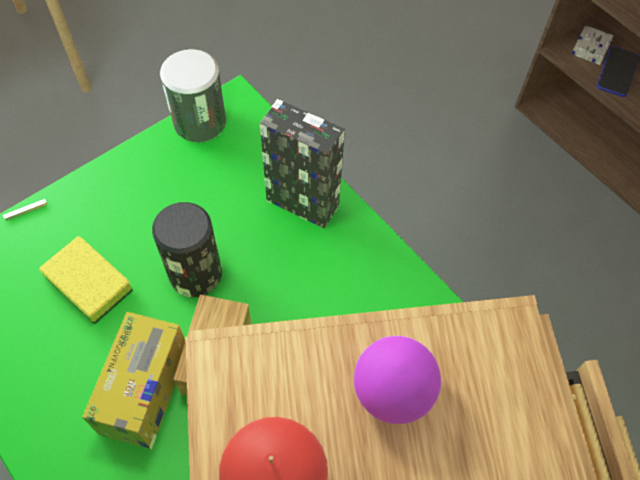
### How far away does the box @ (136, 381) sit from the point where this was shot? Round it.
about 76 centimeters

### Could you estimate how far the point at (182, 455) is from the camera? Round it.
about 80 centimeters

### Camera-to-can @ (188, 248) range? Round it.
about 79 centimeters

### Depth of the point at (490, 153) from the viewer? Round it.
about 193 centimeters

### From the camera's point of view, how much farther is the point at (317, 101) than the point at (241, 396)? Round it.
about 147 centimeters

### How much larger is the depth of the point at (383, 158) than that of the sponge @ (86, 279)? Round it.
about 105 centimeters

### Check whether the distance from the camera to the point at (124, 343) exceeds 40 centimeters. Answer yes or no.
yes

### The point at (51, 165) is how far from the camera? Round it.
about 189 centimeters

